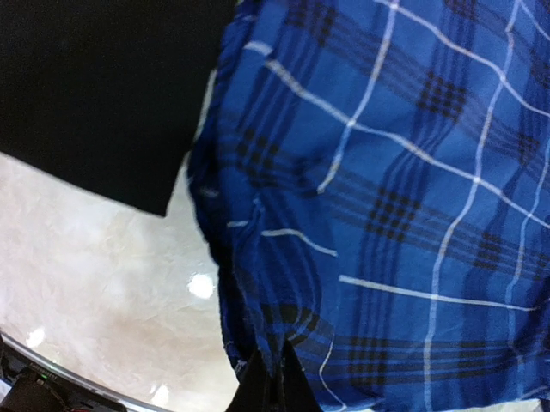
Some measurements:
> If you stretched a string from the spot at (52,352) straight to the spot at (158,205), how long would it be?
22.8 cm
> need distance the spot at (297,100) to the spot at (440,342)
25.6 cm
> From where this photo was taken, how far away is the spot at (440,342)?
23.1 cm
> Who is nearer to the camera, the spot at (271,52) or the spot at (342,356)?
the spot at (271,52)
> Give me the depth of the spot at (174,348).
22.0 cm
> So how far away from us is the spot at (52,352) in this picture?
20.9 cm
